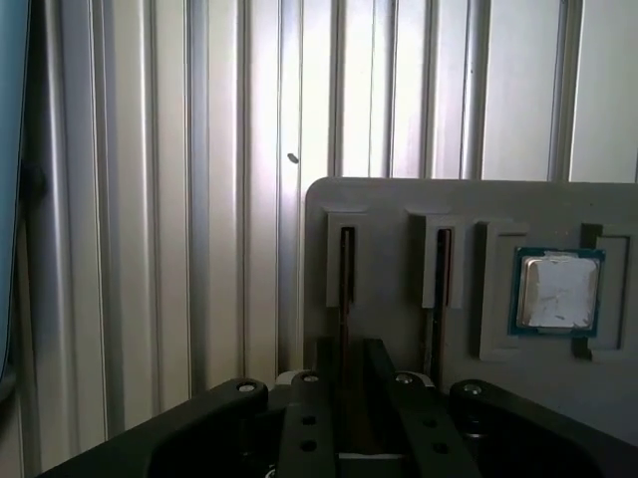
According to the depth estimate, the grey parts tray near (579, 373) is 0.17 metres from the camera.
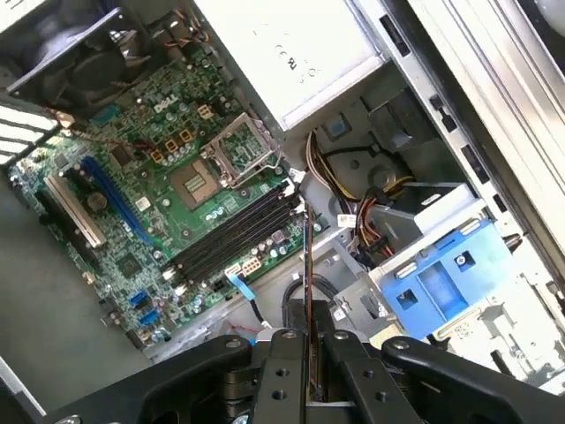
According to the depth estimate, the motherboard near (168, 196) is 0.37 metres from the camera.
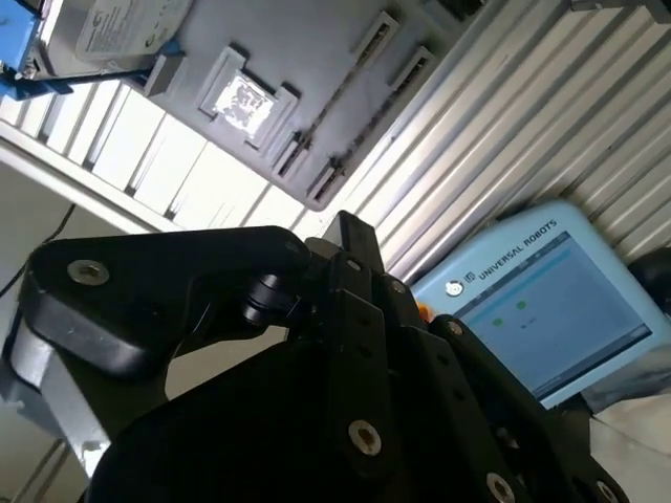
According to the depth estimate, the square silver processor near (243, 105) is 0.32 metres from the camera.
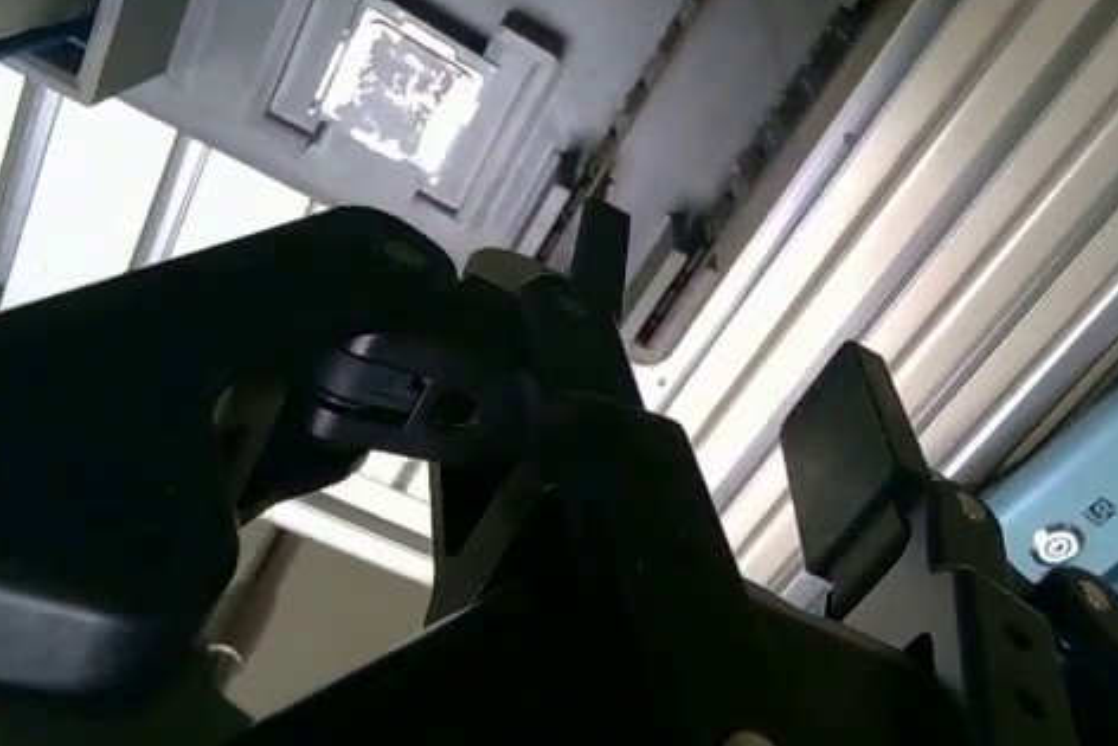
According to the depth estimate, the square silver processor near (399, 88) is 0.24 metres from the camera.
